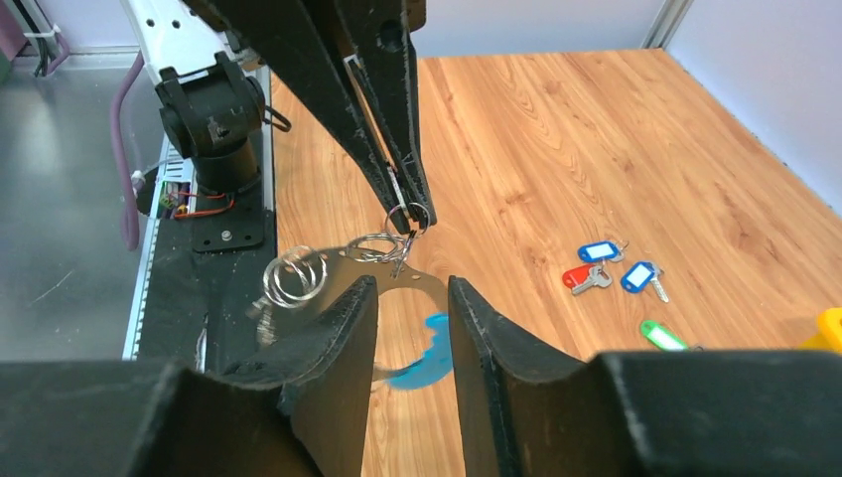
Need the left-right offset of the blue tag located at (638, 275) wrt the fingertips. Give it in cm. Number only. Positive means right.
+24.7
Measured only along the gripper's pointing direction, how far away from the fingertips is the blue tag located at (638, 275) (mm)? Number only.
182
